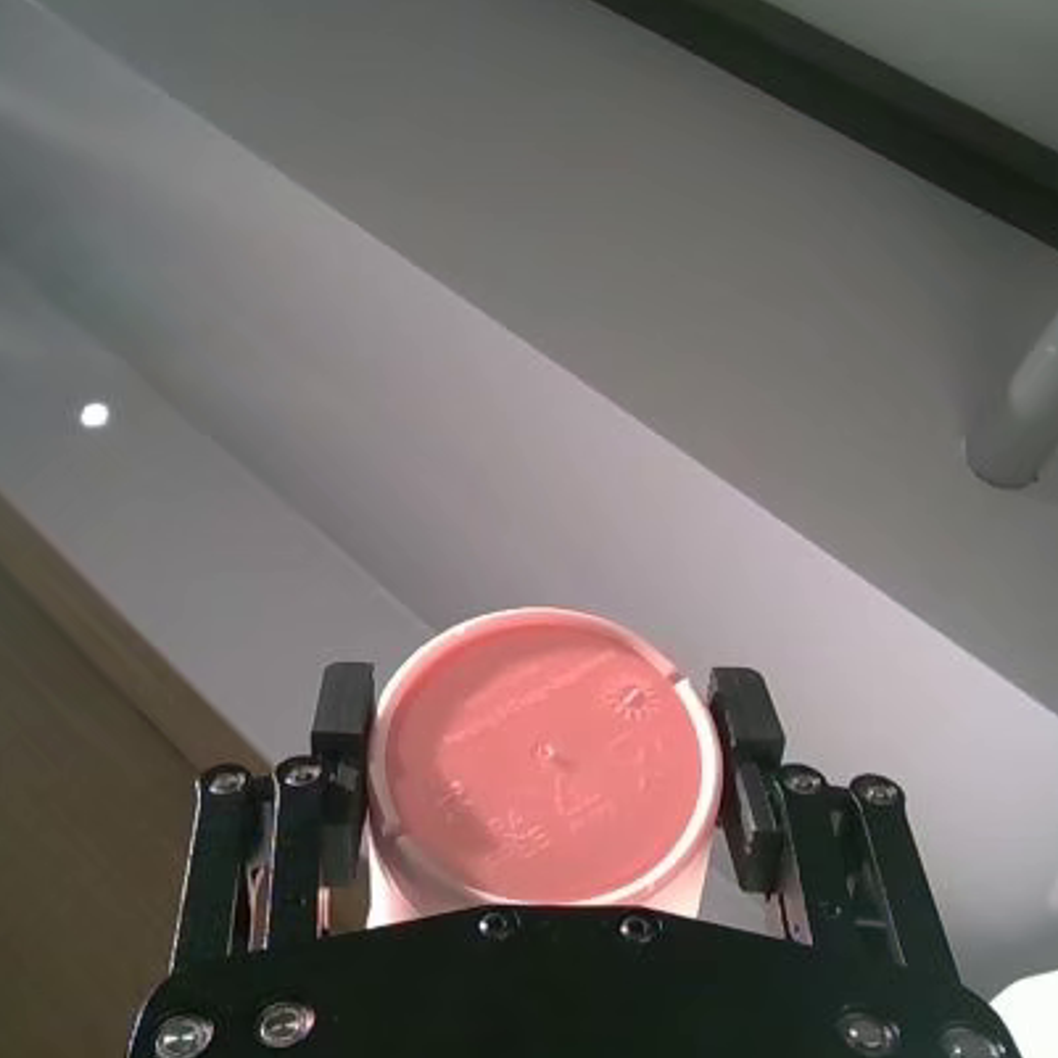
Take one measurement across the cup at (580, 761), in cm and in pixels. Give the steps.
True span ~ 5.4 cm
Endpoints: (370, 769), (721, 757)
Apparent span = sqrt((721 - 370)**2 + (769 - 757)**2) = 351 px
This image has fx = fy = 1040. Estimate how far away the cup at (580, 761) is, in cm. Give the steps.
Distance = focal length * true span / apparent span = 1040 * 5.4 / 351 = 16.0 cm
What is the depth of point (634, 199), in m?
0.812
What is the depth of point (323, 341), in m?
0.956
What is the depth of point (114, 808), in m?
1.249
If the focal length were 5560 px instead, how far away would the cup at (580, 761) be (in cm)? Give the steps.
Distance = focal length * true span / apparent span = 5560 * 5.4 / 351 = 85.5 cm
